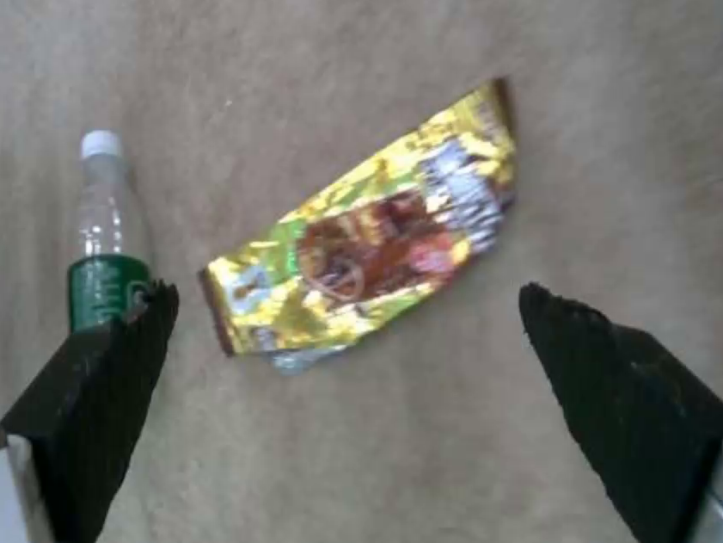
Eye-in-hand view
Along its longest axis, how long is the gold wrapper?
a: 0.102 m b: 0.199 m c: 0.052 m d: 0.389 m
b: 0.199 m
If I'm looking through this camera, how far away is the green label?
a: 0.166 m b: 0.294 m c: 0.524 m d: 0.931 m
b: 0.294 m
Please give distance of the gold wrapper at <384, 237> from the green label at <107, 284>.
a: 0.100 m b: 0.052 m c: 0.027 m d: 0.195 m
d: 0.195 m
